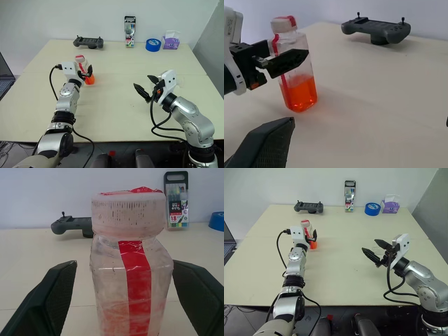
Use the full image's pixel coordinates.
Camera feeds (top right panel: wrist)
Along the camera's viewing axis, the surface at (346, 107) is 41.3 cm out.
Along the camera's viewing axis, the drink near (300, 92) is 39.8 cm out.
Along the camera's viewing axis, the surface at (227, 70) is 30.2 cm out.
